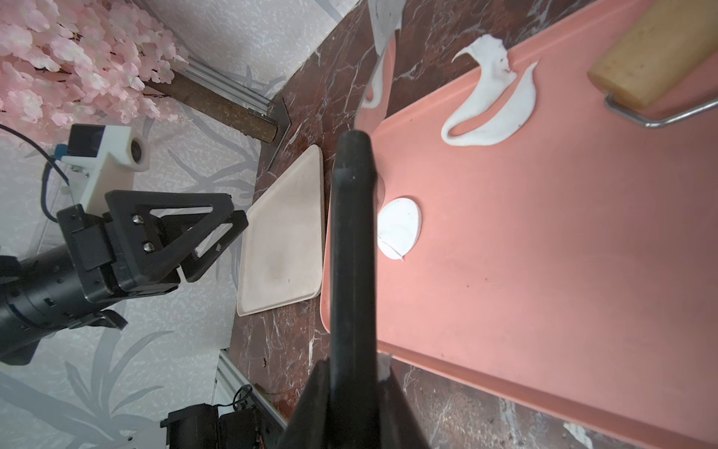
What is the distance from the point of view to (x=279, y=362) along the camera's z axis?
461 mm

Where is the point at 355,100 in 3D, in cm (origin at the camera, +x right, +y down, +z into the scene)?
(0.8, -19.7, 42.6)

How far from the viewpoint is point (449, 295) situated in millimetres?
240

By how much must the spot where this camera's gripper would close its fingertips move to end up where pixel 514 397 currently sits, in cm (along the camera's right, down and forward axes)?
(11.6, 6.3, 8.4)

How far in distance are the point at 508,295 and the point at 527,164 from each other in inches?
4.01

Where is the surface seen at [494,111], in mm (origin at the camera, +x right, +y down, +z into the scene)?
(137, -101, 240)

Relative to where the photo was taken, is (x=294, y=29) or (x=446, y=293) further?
(x=294, y=29)

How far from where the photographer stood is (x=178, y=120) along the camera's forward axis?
56.5 centimetres

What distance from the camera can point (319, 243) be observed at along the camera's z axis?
1.387 ft

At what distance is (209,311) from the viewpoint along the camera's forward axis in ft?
2.340

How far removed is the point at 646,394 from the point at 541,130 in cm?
17.5

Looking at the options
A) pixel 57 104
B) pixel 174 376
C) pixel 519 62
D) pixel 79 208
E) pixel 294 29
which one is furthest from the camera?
pixel 174 376

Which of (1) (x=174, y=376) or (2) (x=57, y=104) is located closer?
(2) (x=57, y=104)

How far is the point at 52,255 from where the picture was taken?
0.622 ft

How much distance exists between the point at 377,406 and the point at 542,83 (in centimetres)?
26.4

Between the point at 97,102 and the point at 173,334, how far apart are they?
514mm

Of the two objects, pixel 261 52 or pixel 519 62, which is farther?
pixel 261 52

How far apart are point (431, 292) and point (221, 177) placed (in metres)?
0.719

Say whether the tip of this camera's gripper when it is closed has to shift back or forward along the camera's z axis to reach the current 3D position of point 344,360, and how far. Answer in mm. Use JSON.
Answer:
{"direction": "back", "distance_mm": 31}

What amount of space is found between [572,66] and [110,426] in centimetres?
97.6

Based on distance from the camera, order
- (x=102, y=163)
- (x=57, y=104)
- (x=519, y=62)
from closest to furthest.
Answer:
(x=102, y=163) → (x=519, y=62) → (x=57, y=104)

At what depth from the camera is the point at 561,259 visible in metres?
0.182

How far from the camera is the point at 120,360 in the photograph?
1.936ft

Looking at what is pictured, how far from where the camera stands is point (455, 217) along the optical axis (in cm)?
24.9

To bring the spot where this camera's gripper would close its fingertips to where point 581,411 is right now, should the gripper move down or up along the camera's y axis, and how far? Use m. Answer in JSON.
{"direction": "down", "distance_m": 0.058}

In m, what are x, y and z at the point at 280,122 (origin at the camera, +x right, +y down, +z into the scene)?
(-0.188, -0.257, 0.674)

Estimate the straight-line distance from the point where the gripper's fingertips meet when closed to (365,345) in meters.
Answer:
0.039
